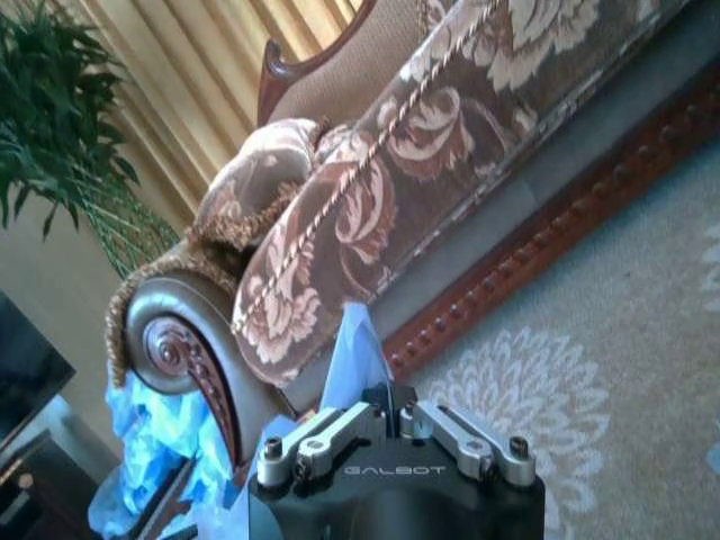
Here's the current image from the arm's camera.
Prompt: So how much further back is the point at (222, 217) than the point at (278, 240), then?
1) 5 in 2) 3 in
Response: 1

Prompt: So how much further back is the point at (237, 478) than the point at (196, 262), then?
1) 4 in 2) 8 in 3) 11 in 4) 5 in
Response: 4

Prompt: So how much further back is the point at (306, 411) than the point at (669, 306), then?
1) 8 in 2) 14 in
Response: 2

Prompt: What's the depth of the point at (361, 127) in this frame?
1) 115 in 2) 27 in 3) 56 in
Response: 2

